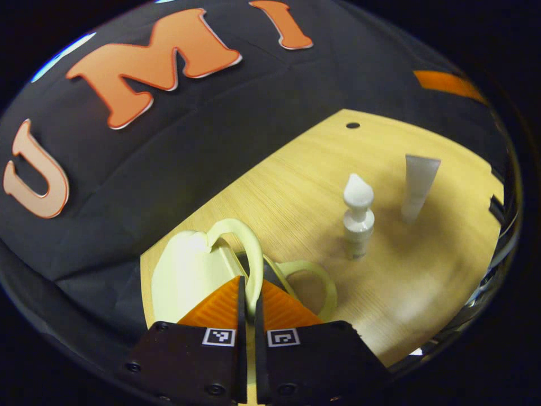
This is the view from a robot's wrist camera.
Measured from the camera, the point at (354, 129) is 509 mm away.
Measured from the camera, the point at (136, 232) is 449 mm away.
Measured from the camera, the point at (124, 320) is 422 mm away.
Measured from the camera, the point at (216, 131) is 384 mm away.
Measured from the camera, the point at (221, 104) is 339 mm away.
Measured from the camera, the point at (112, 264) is 429 mm away.
